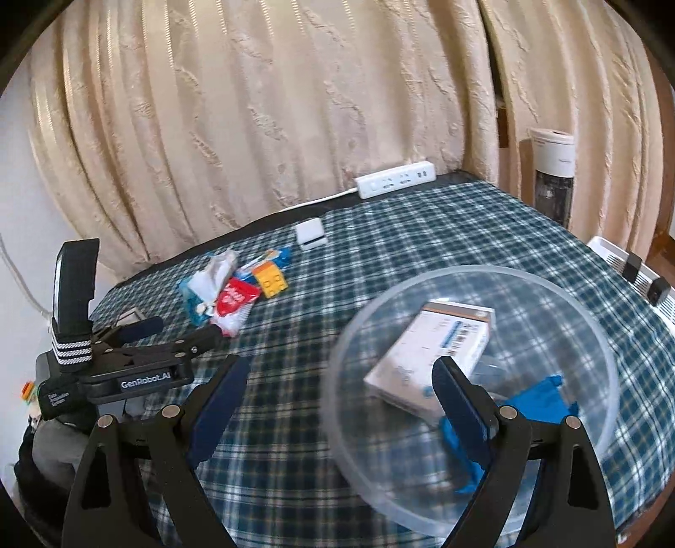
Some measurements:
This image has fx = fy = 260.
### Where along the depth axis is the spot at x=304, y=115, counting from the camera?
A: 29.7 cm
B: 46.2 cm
B

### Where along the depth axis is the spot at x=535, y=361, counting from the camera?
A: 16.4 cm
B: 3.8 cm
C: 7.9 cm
A

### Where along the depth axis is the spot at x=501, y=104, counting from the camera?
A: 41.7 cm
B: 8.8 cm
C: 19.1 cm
A

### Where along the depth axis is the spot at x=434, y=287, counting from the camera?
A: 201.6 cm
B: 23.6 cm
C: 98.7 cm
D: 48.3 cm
B

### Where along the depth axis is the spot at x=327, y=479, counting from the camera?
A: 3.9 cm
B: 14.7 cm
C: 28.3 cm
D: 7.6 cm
B

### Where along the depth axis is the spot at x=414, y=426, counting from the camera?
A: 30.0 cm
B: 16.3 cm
B

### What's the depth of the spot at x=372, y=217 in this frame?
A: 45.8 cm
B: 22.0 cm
A

